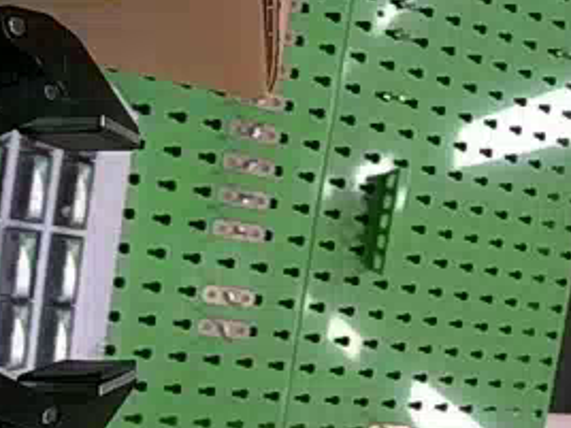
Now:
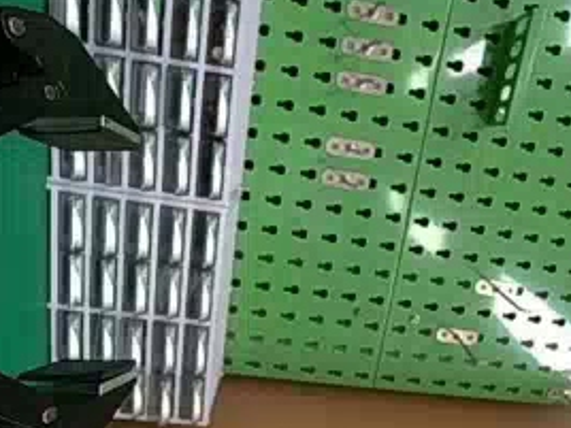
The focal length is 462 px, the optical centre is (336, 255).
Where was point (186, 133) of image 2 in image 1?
[24, 299]
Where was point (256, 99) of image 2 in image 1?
[124, 247]
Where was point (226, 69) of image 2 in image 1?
[77, 231]
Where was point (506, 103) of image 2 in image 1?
[382, 250]
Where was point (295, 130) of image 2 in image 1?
[167, 279]
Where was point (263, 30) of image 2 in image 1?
[133, 179]
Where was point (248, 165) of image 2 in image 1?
[113, 316]
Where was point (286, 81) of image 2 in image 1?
[158, 230]
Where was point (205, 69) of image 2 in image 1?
[52, 230]
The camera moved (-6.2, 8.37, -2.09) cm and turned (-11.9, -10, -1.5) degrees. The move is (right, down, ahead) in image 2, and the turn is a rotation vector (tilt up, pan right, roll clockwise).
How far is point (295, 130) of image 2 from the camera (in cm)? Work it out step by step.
Match in image 1: (167, 279)
Lens distortion: small
Without the rotation = (167, 279) rotated by (11.9, 10, 1.5) degrees = (253, 180)
Shift in y = 180 - 130 = 50 px
Pixels from centre = 180 - 255 = -75 px
Depth = (focal length * move down - pixels from centre * move ahead) / shift = (462 * 8.37 - (-75) * (-2.09)) / 50 = (3866.94 - 156.75) / 50 = 3710.19 / 50 = 74.2 cm
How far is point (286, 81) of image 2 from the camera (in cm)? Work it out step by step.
Match in image 1: (158, 230)
Lens distortion: small
Without the rotation = (158, 230) rotated by (11.9, 10, 1.5) degrees = (243, 131)
Shift in y = 131 - 81 = 50 px
Pixels from centre = 131 - 255 = -124 px
Depth = (focal length * move down - pixels from centre * move ahead) / shift = (462 * 8.37 - (-124) * (-2.09)) / 50 = (3866.94 - 259.16) / 50 = 3607.78 / 50 = 72.2 cm
